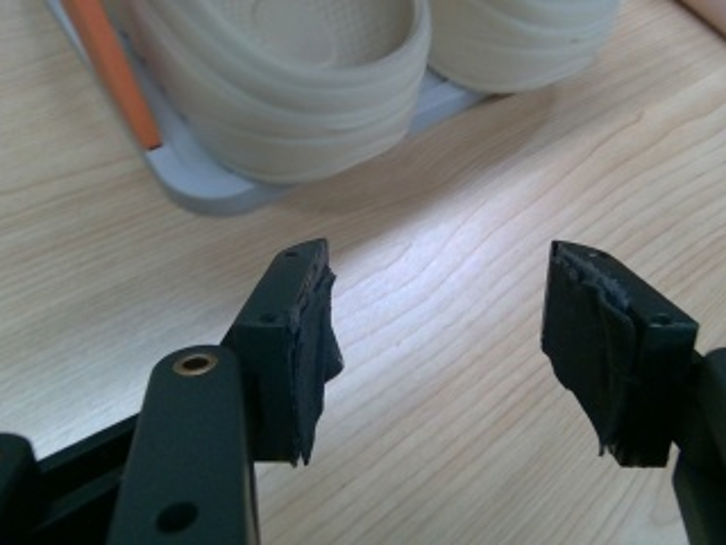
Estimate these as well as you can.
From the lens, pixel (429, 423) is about 16.5 centimetres away.
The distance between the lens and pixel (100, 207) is 18.0 centimetres.
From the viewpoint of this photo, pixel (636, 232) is 21.5 centimetres away.
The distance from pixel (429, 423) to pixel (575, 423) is 5.4 centimetres.
